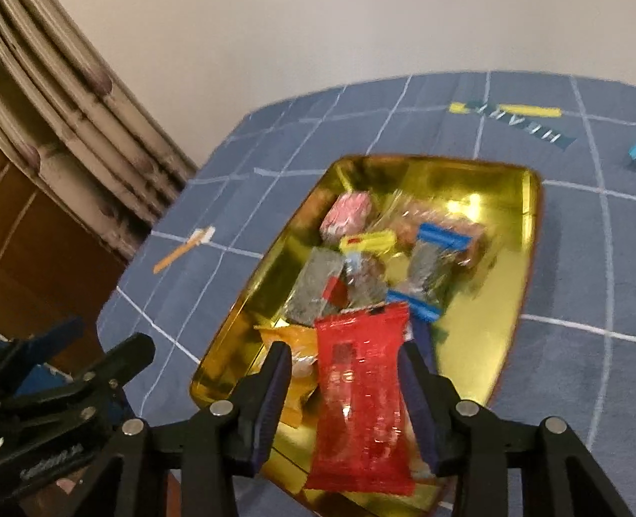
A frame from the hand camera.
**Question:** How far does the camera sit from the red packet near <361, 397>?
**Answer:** 6.0 inches.

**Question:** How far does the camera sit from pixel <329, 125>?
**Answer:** 16.5 inches.

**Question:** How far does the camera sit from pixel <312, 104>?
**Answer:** 19.7 inches.

